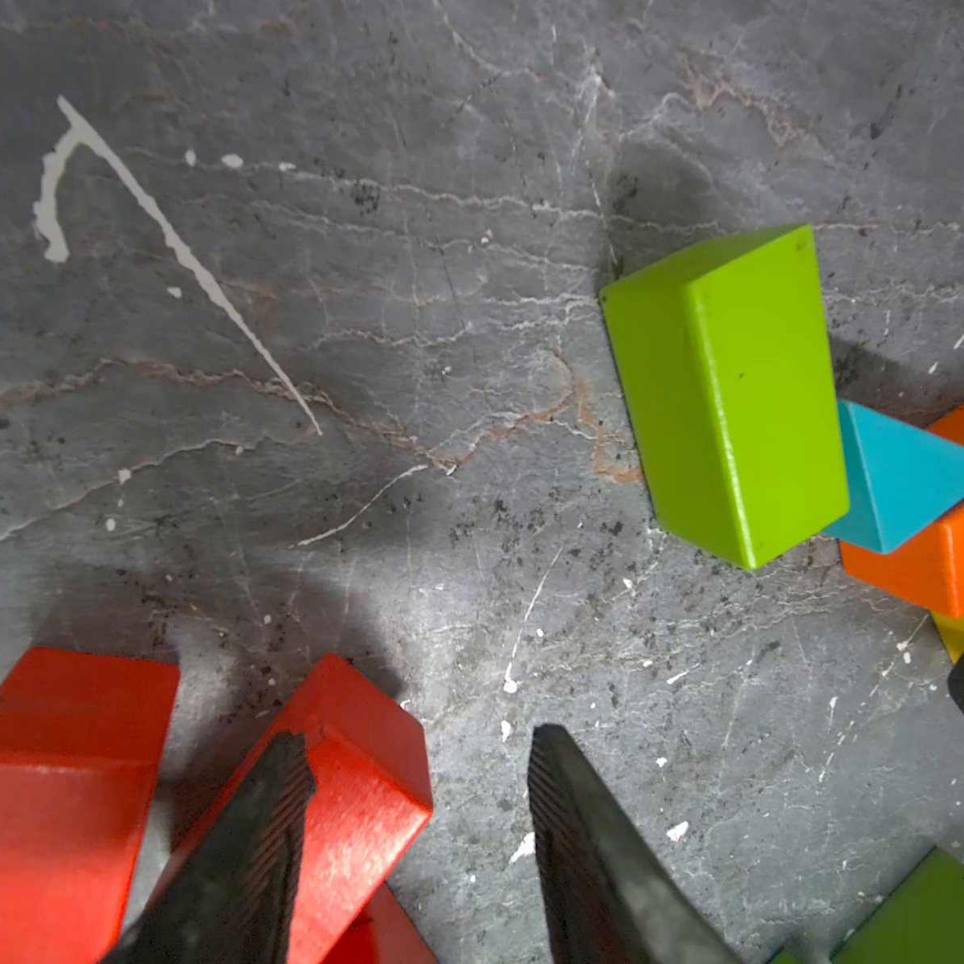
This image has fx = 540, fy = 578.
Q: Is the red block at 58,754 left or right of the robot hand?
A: Going by the photo, left.
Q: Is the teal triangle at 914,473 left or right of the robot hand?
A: Going by the photo, right.
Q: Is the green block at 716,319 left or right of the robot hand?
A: Going by the photo, right.
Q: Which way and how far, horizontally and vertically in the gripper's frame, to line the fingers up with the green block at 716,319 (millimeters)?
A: You'd move 55 millimeters to the right and 65 millimeters up.
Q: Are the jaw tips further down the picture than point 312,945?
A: No.
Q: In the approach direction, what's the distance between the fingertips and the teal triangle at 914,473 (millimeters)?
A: Close to 46 millimeters.
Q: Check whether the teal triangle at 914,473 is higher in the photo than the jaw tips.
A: Yes.
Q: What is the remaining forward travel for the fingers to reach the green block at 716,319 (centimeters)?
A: About 3.8 centimeters.
